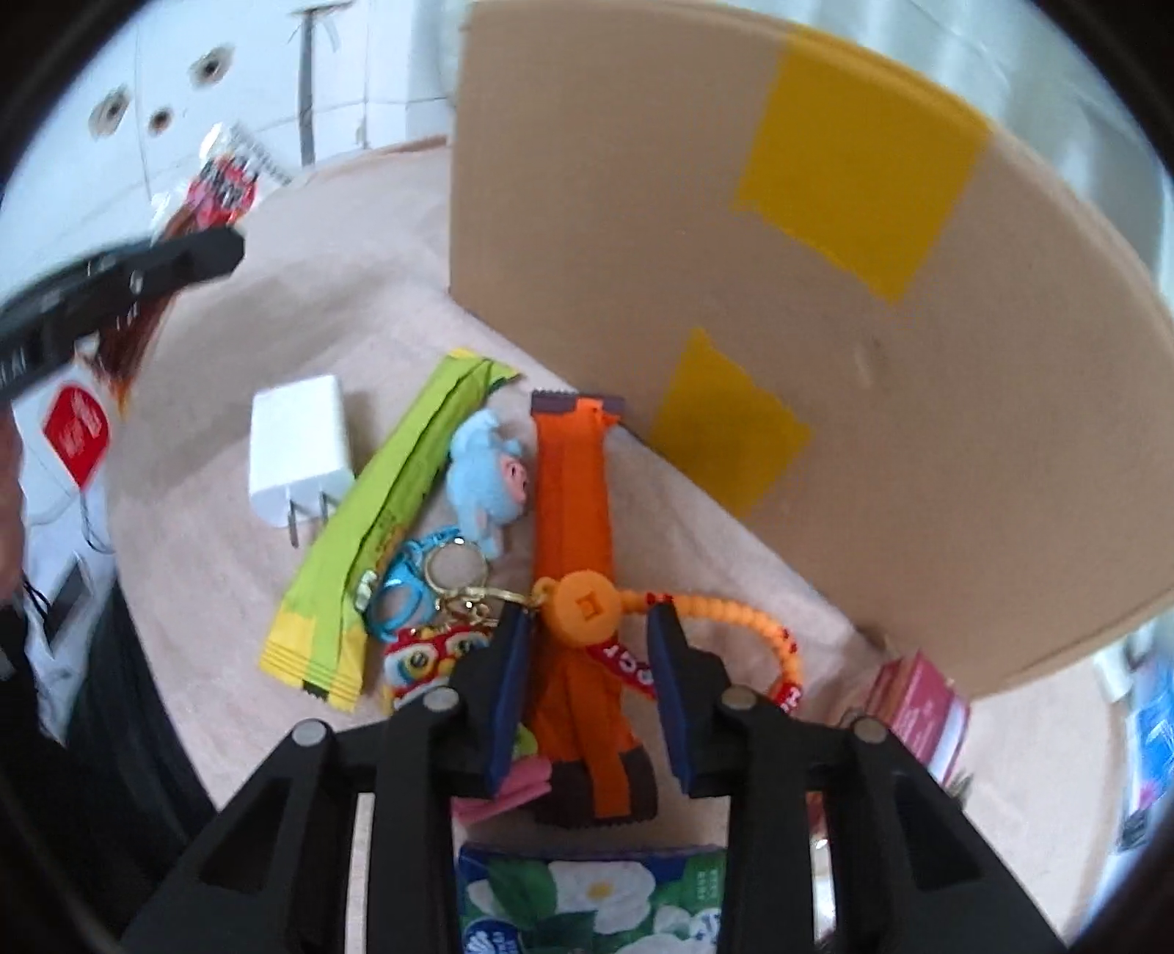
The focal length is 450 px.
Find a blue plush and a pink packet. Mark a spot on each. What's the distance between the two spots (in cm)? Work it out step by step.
Blue plush: pixel (489, 481), depth ≈ 14.9 cm
Pink packet: pixel (918, 712), depth ≈ 10.8 cm
Offset across the image ≈ 16.5 cm
Depth offset = 14.9 - 10.8 = 4.1 cm
Straight-line distance = sqrt(offset across the image^2 + depth offset^2) = sqrt(16.5^2 + 4.1^2) = 17.0 cm
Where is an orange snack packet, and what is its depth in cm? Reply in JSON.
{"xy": [573, 500], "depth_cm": 15.2}
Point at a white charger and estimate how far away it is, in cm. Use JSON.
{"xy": [301, 448], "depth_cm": 13.6}
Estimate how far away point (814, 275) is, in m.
0.098
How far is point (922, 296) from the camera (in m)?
0.079
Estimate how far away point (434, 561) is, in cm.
15.2
